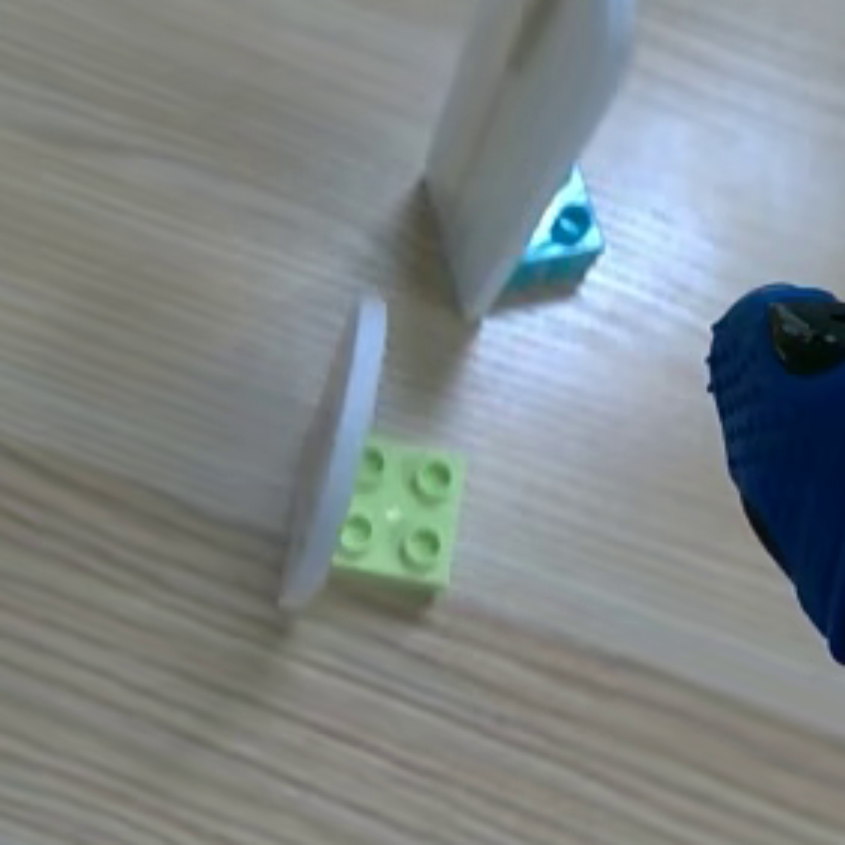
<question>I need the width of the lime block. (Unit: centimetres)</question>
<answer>2.9 centimeters</answer>
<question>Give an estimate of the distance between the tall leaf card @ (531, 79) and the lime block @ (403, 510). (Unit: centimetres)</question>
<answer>11.3 centimeters</answer>
